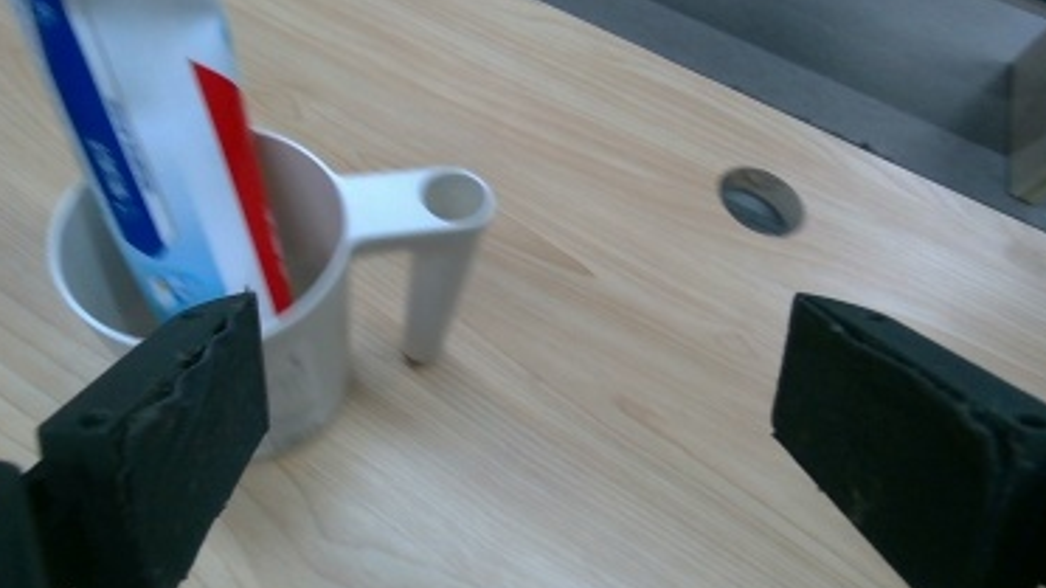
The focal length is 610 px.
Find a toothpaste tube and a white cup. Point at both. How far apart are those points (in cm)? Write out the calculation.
Toothpaste tube: pixel (116, 1), depth ≈ 13.3 cm
White cup: pixel (417, 209), depth ≈ 17.1 cm
Gap in the image plane ≈ 7.5 cm
Depth gap = 17.1 − 13.3 = 3.8 cm
Straight-line distance = √(gap in the image plane² + depth gap²) = √(7.5² + 3.8²) = 8.4 cm
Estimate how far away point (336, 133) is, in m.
0.319
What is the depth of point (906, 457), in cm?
7.0
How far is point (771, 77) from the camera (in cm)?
142.7
